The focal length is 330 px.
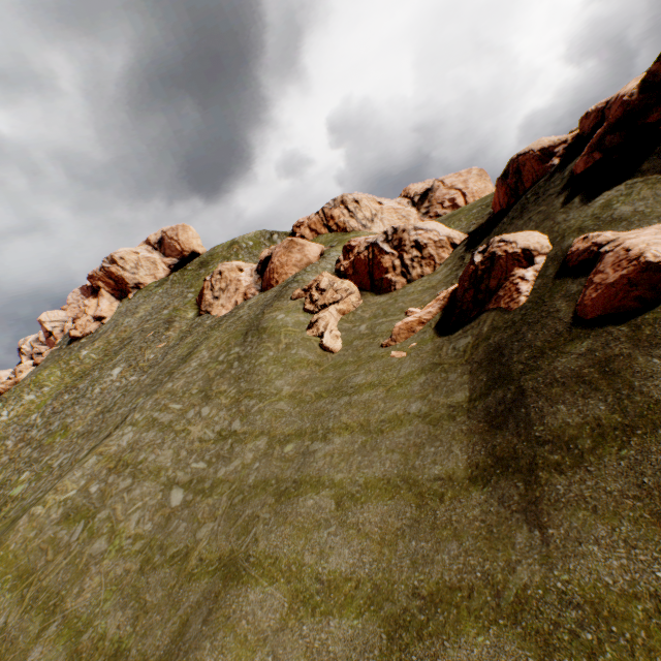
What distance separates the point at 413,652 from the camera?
6.61 m

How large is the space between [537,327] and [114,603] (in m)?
19.0

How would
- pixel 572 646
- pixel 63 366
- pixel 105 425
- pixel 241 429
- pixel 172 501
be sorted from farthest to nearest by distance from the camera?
1. pixel 63 366
2. pixel 105 425
3. pixel 241 429
4. pixel 172 501
5. pixel 572 646

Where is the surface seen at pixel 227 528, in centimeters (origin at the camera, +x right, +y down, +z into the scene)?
(-413, 795, 1328)

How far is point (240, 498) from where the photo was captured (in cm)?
1457

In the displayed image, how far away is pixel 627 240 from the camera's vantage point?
33.4 ft

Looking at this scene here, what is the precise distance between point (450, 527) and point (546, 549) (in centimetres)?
230

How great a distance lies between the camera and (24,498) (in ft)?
86.2

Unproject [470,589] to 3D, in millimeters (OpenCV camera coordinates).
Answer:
(2944, 5443, 6953)

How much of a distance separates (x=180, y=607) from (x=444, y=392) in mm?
11928

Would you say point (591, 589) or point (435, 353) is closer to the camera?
point (591, 589)

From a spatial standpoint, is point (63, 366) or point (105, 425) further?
point (63, 366)

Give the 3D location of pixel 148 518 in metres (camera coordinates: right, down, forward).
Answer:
(-9.17, 9.48, 16.62)

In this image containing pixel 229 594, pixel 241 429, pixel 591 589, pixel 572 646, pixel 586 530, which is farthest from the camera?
pixel 241 429

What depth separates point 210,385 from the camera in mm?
25750

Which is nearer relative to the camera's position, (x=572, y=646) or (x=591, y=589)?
(x=572, y=646)

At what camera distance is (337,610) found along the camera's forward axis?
829cm

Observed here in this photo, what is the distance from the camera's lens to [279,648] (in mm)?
8047

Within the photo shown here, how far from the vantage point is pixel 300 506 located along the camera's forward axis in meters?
11.9

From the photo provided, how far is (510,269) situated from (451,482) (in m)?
10.3

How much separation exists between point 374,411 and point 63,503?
2012cm

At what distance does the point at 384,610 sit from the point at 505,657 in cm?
275

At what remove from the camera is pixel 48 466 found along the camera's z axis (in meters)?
29.8
